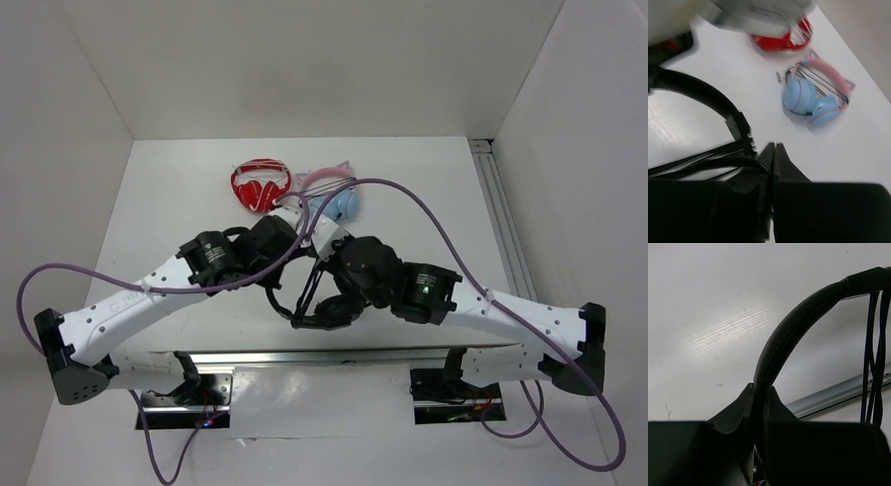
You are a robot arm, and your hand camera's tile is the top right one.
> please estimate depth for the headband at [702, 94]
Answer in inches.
7.2
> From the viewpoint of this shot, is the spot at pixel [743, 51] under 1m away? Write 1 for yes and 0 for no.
1
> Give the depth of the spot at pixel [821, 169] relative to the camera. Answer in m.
0.481
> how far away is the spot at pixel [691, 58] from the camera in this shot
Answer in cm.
42.7
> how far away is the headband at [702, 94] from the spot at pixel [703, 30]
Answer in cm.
33.6
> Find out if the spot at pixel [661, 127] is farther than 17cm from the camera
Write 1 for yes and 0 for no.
1
